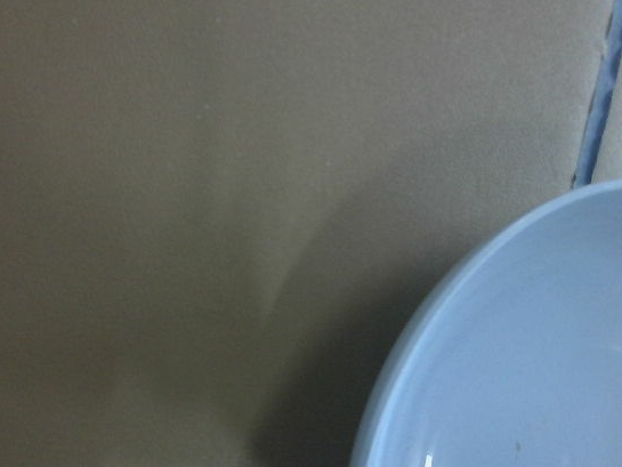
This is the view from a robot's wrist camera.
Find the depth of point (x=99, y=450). The camera sees point (x=99, y=450) at a depth of 14.7 cm.
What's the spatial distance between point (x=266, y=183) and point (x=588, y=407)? As the crow flies, point (x=266, y=183) to point (x=588, y=407) is 14.9 cm.
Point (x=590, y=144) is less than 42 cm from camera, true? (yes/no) yes
